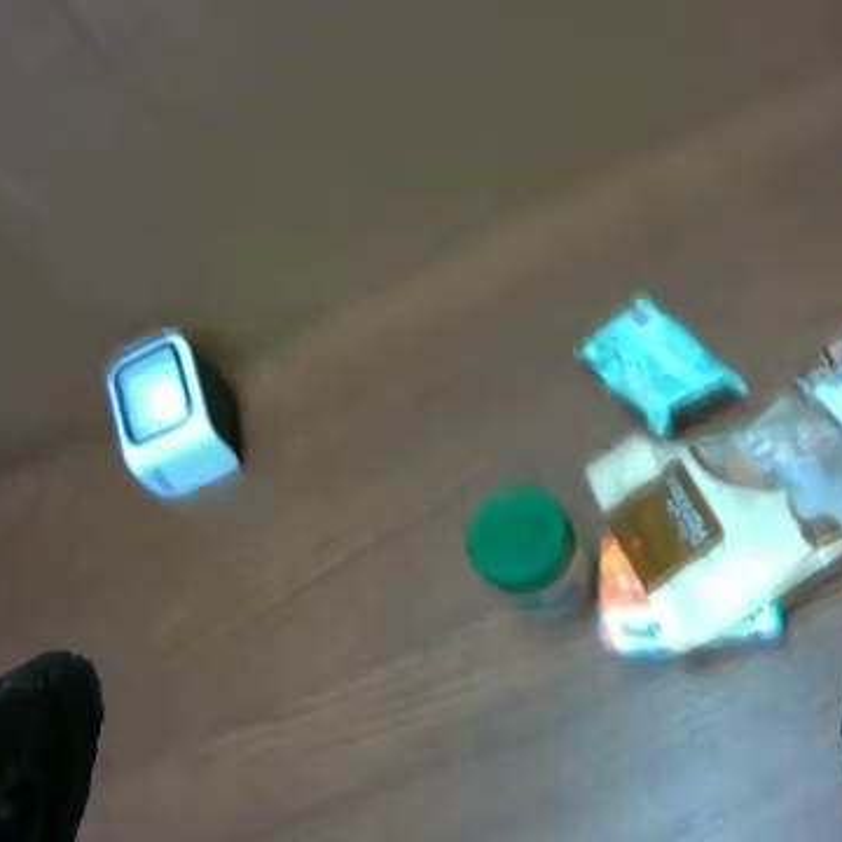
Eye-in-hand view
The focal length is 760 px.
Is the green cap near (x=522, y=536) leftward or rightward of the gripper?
right
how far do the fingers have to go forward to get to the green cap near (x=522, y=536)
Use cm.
32.5
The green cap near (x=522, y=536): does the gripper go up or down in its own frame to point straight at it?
down
